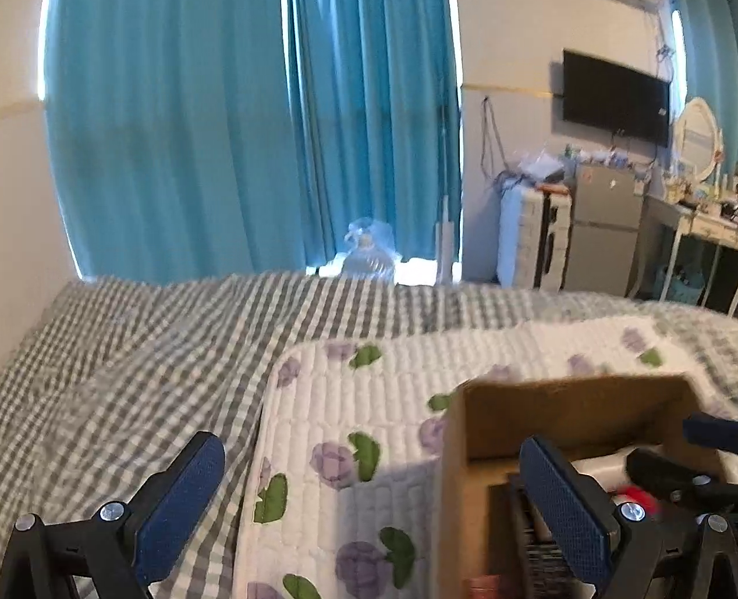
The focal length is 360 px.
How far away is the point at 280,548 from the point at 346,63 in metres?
2.182

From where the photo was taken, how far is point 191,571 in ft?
0.501

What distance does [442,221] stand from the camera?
81.74 inches

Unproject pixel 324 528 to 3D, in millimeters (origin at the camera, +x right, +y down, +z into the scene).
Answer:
(-34, 169, 226)

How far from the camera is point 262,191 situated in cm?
156.8

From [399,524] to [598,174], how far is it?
1.747m

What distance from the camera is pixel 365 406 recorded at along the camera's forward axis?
336 millimetres

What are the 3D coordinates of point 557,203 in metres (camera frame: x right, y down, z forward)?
(0.862, -0.460, 1.457)

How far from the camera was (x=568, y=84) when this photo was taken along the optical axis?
4.761ft

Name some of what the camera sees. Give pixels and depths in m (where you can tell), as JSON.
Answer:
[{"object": "small fridge", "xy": [603, 227], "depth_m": 1.481}, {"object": "wall TV", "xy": [615, 96], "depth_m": 1.396}, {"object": "dressing table", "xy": [717, 238]}, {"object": "grey checked bedspread", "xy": [94, 401], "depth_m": 0.288}]

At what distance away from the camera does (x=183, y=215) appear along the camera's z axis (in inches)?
41.90

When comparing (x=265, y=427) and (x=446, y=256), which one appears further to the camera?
(x=446, y=256)

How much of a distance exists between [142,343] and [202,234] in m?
0.847

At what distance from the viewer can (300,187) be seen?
200.7 centimetres

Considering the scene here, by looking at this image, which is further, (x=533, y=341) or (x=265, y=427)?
(x=533, y=341)

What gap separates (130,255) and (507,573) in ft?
3.587

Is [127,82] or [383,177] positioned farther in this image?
[383,177]

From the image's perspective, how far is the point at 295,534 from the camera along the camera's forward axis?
0.706 ft
